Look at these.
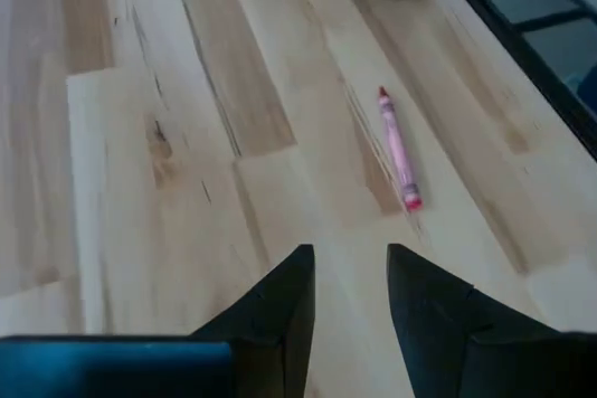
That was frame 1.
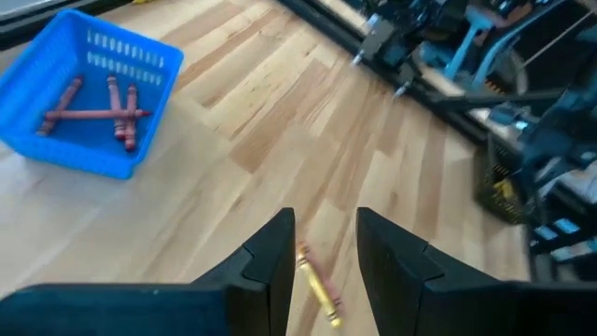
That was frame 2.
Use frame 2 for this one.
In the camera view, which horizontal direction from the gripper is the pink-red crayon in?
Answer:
Left.
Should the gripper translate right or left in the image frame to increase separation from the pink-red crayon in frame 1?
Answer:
Left.
